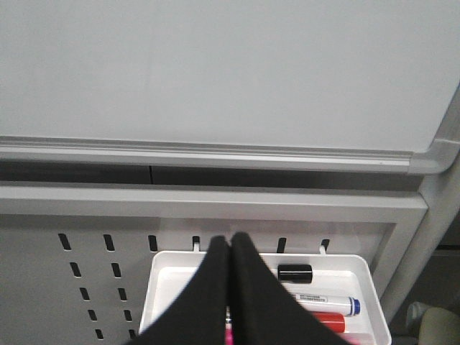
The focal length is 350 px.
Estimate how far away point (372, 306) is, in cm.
30.6
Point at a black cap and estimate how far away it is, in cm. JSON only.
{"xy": [295, 273], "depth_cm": 32.3}
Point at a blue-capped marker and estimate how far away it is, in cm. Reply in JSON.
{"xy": [327, 300], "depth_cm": 30.8}
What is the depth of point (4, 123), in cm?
24.0
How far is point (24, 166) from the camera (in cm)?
27.0
